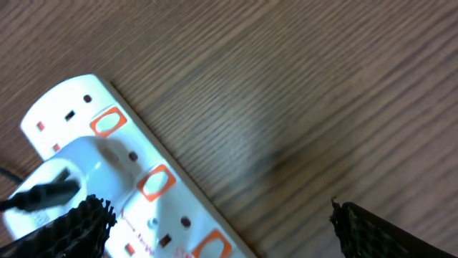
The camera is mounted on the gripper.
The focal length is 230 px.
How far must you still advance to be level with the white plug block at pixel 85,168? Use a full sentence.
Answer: To be level with the white plug block at pixel 85,168, the gripper must still advance 3.1 cm.
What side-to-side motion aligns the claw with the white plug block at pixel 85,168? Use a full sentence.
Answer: The lateral shift required before the jaws line up with the white plug block at pixel 85,168 is 7.6 cm left.
